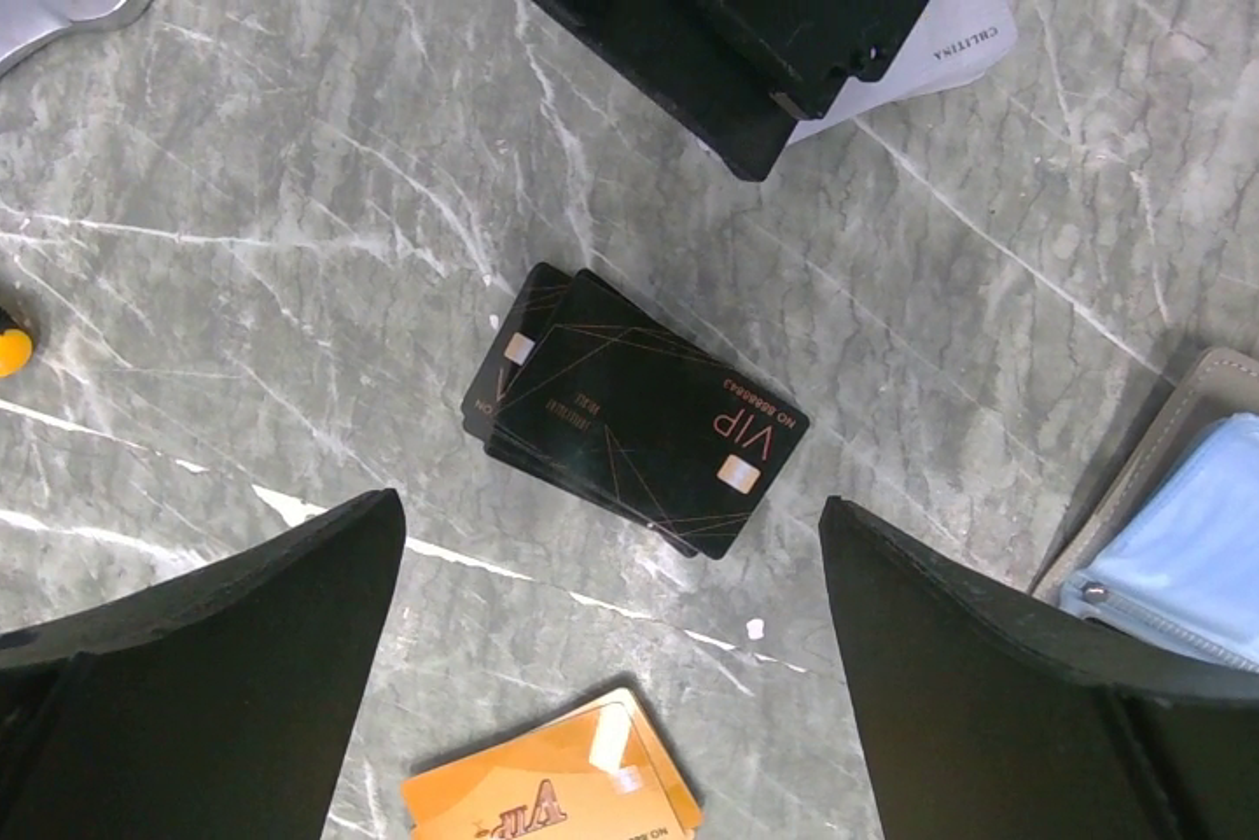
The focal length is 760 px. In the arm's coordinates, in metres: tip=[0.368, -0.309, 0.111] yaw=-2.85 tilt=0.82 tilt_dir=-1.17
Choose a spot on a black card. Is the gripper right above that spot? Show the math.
Black card: pixel (633, 410)
Where the gripper would land: (654, 461)
Gap right in the picture ≈ -0.007 m
Gap up in the picture ≈ 0.017 m
Picture right, in the arm's axes = (cos(yaw), sin(yaw)) = (cos(-2.85), sin(-2.85)) = (-0.958, -0.287)
Picture up, in the arm's axes = (-sin(yaw), cos(yaw)) = (0.287, -0.958)
Move = gap right · picture right + gap up · picture up = -0.007 · (-0.958, -0.287) + 0.017 · (0.287, -0.958) = (0.012, -0.014) m
Target = tip + move = (0.368, -0.309) + (0.012, -0.014) = (0.380, -0.323) m
Length of the move = √(0.012² + (-0.014)²) = 0.018 m
Lined up (within 0.02 m)? 0.018 < 0.02, so yes
